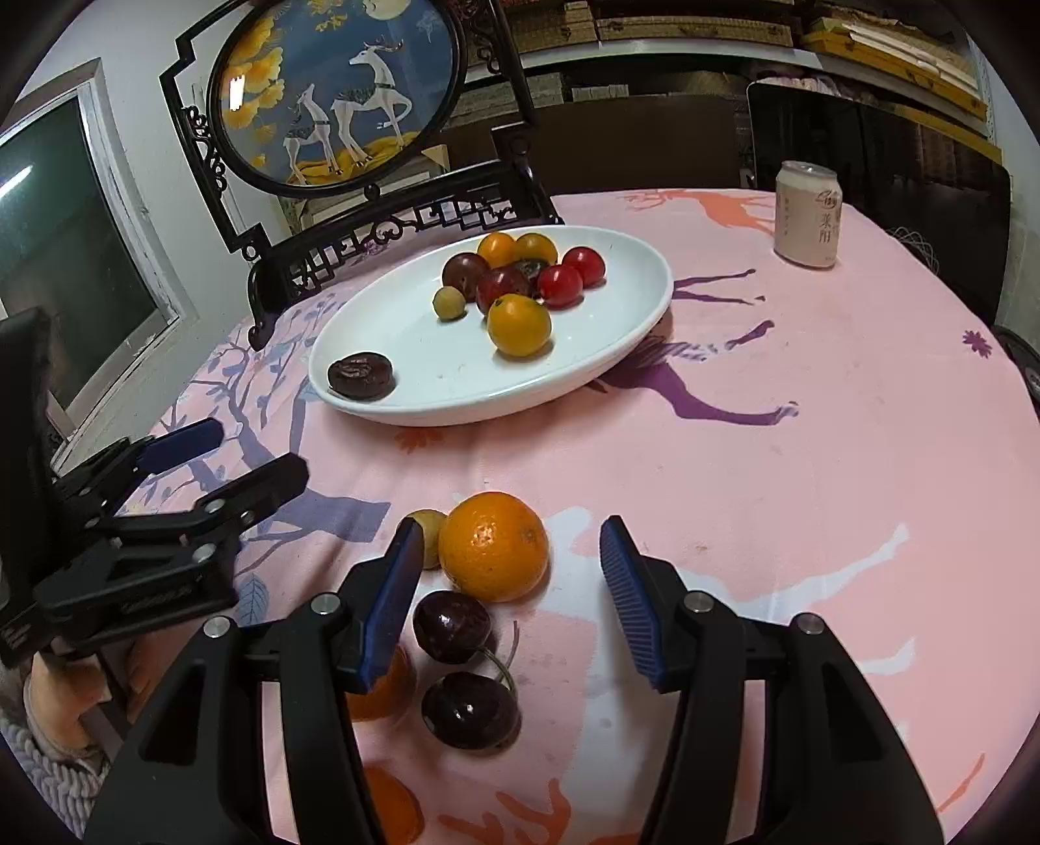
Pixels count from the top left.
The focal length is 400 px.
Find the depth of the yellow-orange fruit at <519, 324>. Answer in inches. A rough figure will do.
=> 9 inches
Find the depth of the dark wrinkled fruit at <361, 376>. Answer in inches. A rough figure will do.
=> 9 inches
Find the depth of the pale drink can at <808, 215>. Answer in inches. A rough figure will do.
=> 9 inches
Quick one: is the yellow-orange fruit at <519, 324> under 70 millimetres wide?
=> yes
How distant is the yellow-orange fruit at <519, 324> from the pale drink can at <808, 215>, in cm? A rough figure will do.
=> 27 centimetres
